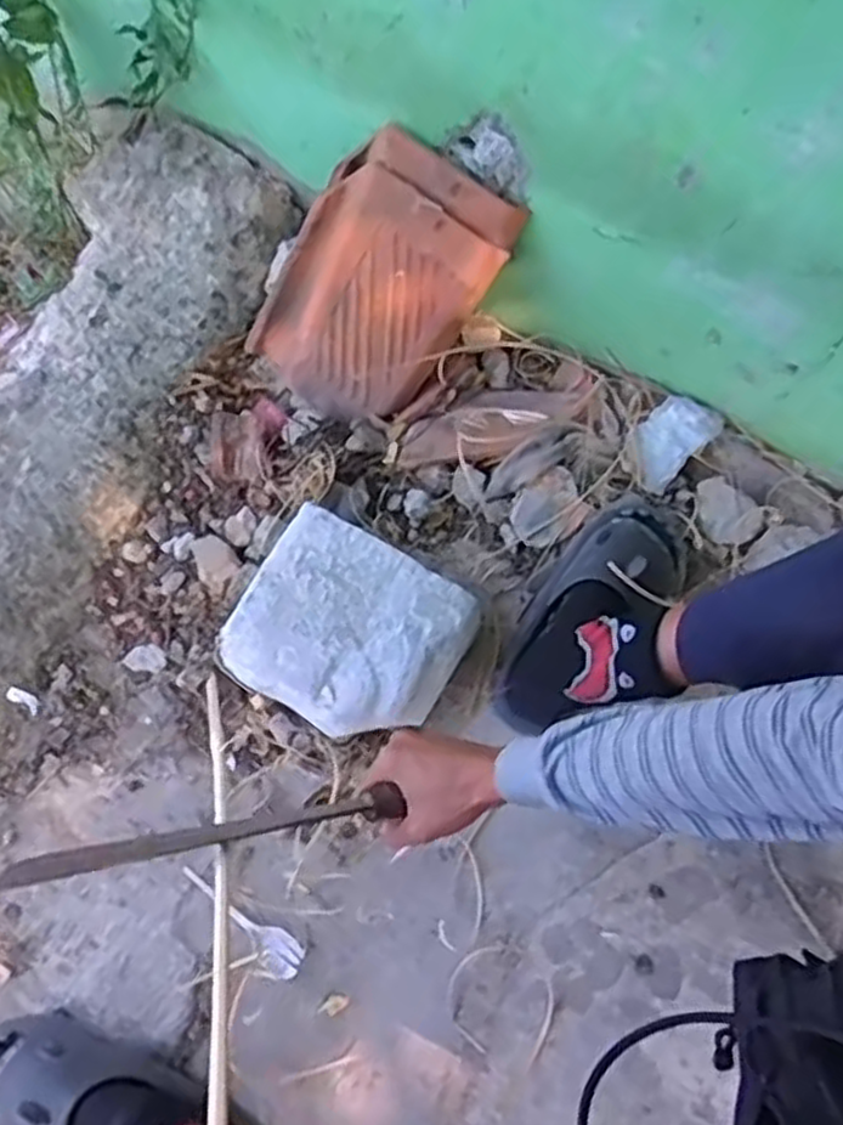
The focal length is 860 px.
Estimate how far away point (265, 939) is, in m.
0.858
